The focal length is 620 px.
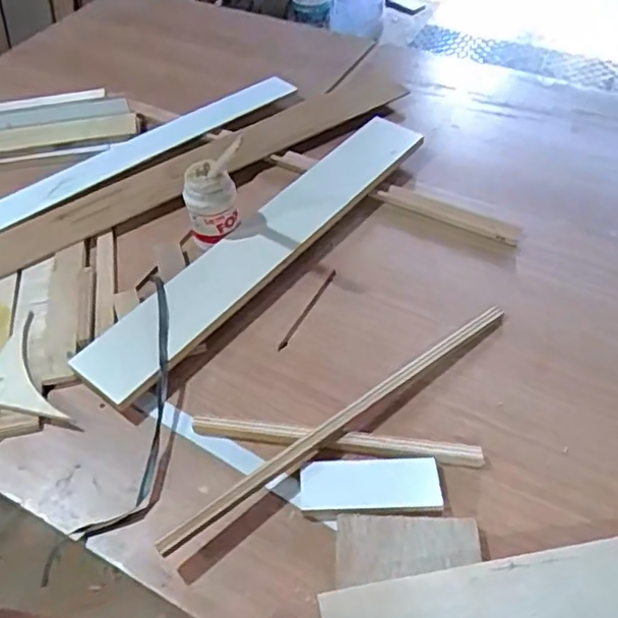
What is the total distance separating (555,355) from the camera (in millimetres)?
840

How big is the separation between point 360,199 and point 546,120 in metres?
0.433

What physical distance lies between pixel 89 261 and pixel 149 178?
200 millimetres

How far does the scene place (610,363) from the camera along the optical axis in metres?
0.819

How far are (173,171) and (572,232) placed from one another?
680 millimetres

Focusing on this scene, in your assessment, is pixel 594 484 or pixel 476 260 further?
pixel 476 260

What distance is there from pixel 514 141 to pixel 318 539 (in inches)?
32.16

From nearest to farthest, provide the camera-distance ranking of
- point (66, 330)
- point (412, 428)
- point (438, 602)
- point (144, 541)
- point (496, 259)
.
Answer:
point (438, 602) < point (144, 541) < point (412, 428) < point (66, 330) < point (496, 259)

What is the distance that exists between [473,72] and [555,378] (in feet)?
2.450

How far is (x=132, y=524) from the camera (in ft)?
2.326

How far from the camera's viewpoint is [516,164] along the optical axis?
110.4 cm

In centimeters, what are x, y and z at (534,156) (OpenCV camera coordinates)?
(40.5, -27.5, 110.9)

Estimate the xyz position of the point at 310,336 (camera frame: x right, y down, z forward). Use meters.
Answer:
(0.002, 0.040, 0.878)

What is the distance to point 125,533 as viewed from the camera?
2.311ft

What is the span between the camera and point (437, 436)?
0.773 m

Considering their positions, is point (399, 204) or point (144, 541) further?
point (399, 204)

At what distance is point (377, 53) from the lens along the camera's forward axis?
4.501ft

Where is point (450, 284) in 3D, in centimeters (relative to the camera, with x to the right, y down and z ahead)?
(21.5, -3.8, 93.5)

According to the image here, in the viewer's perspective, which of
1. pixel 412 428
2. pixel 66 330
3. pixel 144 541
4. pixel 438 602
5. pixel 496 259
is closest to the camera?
pixel 438 602

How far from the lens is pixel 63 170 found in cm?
111.0

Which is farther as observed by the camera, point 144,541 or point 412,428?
point 412,428

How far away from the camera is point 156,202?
1.046 m

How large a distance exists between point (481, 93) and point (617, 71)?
1.669 metres
